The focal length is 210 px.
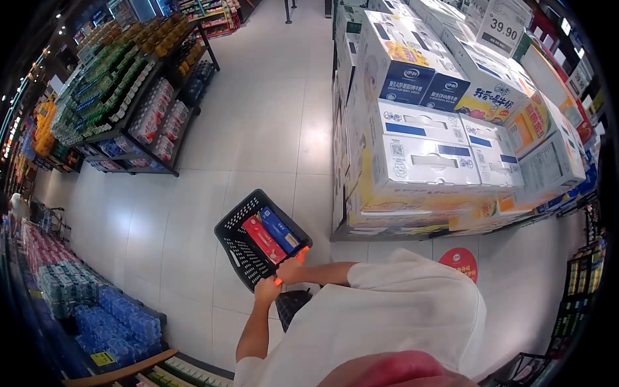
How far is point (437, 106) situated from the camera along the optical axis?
1.203 feet

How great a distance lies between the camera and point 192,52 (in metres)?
1.595

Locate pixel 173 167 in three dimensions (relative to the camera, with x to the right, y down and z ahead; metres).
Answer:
(-1.330, -0.238, 1.671)

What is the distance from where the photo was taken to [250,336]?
427mm

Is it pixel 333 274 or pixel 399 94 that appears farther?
pixel 333 274

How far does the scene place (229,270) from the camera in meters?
1.513

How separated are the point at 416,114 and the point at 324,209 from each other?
129.2 cm

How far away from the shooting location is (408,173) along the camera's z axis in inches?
12.74

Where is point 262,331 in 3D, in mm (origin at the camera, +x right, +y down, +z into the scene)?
(-125, 388, 467)

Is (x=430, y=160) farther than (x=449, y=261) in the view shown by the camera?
No

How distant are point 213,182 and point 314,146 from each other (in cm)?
96.9

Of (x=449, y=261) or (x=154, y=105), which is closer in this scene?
(x=154, y=105)

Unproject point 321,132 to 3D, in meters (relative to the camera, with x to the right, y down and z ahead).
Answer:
(0.114, -0.560, 1.824)

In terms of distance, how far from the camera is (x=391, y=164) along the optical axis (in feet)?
1.068

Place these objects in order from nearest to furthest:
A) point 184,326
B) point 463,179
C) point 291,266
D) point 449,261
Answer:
point 463,179, point 291,266, point 184,326, point 449,261

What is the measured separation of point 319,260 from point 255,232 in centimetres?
48.8

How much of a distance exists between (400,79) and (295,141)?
1.554 m

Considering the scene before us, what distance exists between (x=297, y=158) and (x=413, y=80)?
4.880 feet

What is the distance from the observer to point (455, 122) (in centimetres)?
35.9

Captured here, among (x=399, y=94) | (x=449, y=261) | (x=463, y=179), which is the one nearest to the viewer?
(x=463, y=179)

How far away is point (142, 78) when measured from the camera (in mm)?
1040

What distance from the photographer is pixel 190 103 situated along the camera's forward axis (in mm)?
1772

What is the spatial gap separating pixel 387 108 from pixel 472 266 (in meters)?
1.877
